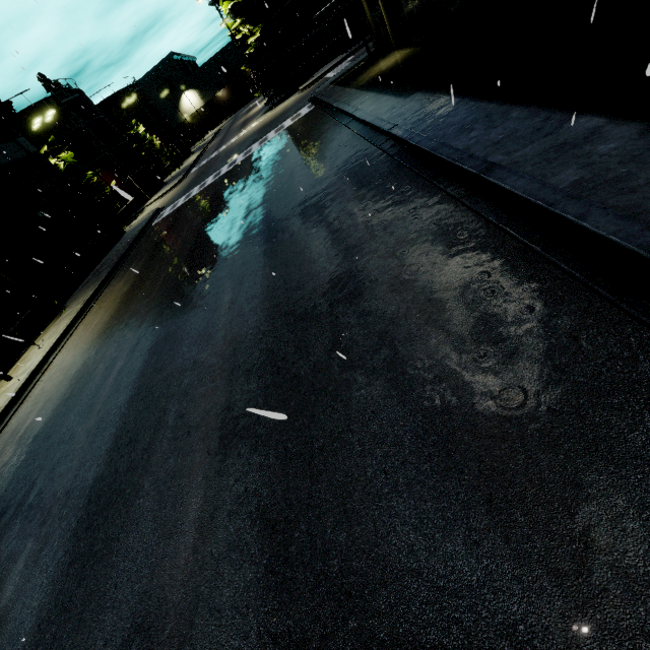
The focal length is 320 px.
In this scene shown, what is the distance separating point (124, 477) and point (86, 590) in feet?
4.99

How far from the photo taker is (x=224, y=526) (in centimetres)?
380

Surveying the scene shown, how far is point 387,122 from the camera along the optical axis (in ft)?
32.3

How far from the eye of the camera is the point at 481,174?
5.32 metres

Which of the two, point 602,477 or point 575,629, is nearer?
point 575,629

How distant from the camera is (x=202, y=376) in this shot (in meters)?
6.28

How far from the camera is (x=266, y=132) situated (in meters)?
25.3

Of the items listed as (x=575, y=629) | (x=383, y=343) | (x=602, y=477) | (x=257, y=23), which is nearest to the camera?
(x=575, y=629)

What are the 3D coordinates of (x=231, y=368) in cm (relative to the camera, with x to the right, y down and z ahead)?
(-172, 79, 595)

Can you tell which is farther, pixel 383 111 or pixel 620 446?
pixel 383 111

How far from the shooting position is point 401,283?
5020 millimetres

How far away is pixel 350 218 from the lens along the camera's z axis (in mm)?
7453

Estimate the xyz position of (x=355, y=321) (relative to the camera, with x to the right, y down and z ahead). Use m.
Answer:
(0.48, -0.05, 5.00)

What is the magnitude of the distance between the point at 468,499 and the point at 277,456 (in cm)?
225

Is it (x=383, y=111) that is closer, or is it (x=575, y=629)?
(x=575, y=629)

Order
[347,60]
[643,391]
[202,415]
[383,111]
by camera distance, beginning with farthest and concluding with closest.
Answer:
[347,60] → [383,111] → [202,415] → [643,391]

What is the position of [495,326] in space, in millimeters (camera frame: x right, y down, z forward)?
(1929, 17, 3686)

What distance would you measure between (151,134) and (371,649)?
67.3m

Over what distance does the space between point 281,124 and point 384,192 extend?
20665 mm

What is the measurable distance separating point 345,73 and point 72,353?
23.2 m

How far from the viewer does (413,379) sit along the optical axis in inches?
149

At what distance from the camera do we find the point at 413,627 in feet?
7.85

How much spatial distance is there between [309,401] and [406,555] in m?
2.11
